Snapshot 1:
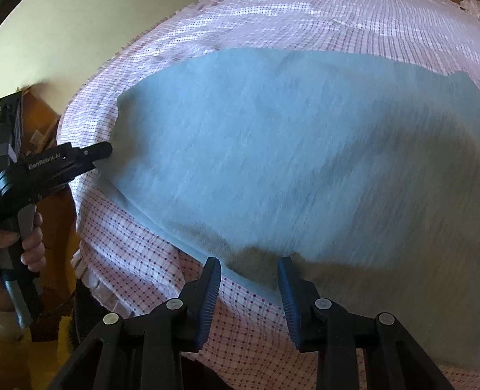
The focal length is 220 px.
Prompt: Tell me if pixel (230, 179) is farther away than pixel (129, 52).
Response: No

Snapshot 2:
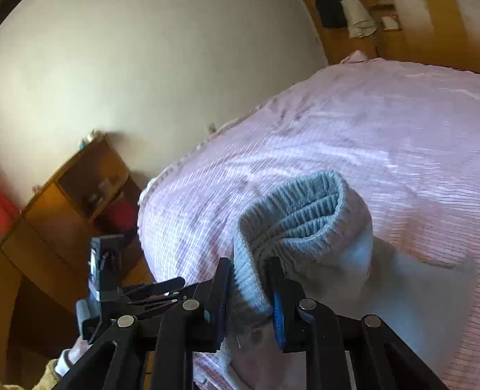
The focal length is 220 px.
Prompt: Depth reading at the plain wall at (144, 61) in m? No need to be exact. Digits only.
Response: 1.33

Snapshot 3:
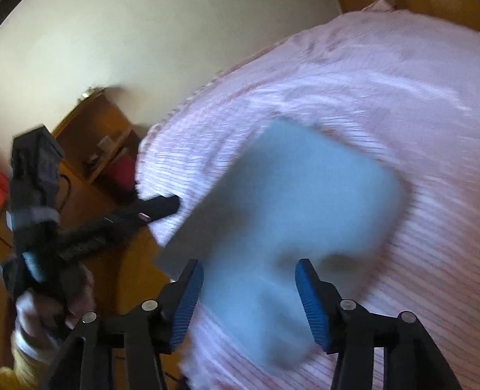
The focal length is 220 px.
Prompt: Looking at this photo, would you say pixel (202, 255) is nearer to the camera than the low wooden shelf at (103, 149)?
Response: Yes

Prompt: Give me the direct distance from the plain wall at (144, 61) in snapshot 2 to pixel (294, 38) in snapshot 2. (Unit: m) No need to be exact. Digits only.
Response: 2.00

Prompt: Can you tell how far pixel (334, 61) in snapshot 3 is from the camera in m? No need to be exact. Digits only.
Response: 0.35

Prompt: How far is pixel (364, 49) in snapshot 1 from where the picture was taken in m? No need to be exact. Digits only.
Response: 0.15

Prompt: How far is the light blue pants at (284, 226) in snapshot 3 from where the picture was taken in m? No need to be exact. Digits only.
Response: 0.16

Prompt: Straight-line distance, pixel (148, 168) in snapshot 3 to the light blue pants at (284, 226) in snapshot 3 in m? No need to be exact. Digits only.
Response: 0.39

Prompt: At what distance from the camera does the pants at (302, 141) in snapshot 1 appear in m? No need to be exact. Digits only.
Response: 0.13

